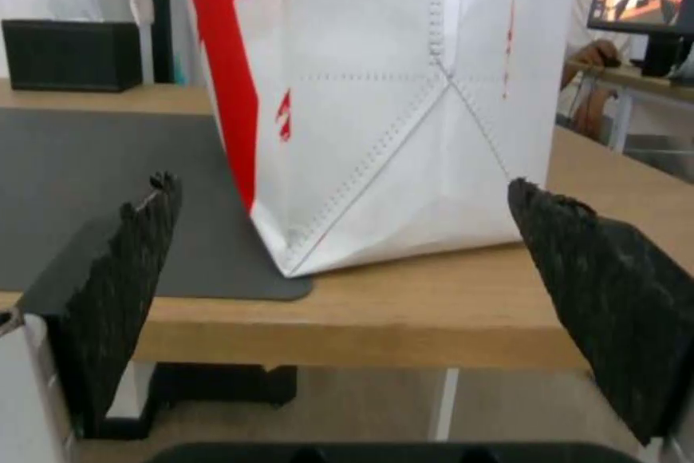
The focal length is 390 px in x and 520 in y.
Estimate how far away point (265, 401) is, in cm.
121.5
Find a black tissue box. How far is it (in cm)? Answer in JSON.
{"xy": [54, 55], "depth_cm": 71.7}
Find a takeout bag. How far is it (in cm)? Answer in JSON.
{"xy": [381, 39], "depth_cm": 21.9}
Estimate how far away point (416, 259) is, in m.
0.262
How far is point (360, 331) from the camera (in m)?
0.205
